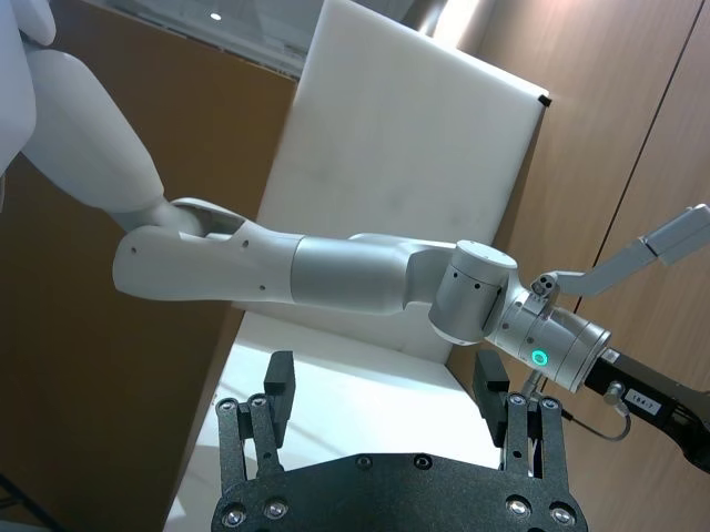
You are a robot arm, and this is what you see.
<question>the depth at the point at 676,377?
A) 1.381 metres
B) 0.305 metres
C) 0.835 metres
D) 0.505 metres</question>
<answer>D)</answer>
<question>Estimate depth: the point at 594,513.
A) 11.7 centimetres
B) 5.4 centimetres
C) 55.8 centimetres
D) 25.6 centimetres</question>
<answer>C)</answer>
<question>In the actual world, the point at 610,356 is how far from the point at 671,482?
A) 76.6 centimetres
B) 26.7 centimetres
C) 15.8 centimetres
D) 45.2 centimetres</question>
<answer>B)</answer>
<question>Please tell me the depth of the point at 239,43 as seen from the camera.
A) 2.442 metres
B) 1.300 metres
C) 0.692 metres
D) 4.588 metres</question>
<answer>D)</answer>
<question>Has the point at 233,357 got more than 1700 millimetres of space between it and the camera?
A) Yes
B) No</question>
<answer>B)</answer>
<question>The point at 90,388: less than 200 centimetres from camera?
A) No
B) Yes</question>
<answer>B)</answer>
